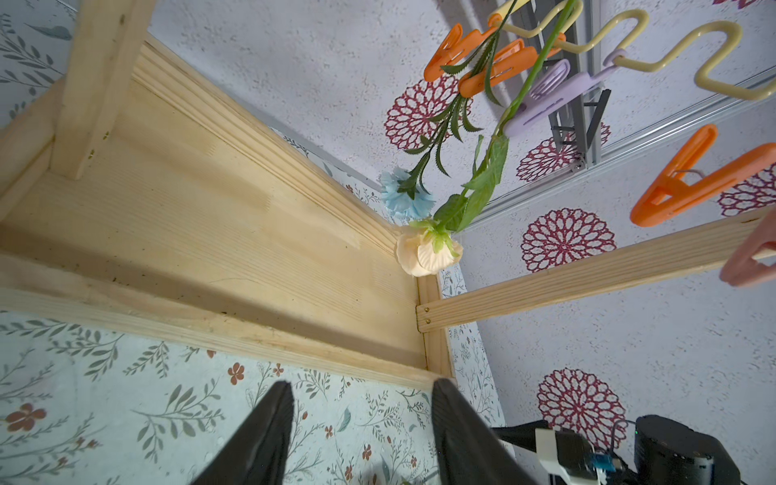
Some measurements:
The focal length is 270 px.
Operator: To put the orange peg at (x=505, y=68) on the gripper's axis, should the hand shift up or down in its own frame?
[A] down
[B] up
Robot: [B] up
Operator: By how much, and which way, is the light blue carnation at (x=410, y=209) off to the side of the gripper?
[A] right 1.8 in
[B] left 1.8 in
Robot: [A] right 1.8 in
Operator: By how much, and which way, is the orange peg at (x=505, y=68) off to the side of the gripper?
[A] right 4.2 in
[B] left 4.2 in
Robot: [A] right 4.2 in
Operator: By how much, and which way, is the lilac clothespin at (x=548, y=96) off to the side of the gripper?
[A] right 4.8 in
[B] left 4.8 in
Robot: [A] right 4.8 in
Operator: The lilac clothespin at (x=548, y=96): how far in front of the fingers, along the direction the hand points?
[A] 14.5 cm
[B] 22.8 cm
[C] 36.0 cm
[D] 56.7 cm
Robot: [A] 14.5 cm
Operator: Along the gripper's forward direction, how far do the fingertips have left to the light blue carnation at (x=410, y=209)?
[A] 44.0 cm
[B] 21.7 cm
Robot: [B] 21.7 cm
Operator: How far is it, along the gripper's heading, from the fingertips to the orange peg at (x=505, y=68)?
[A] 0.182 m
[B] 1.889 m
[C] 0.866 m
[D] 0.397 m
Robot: [A] 0.182 m
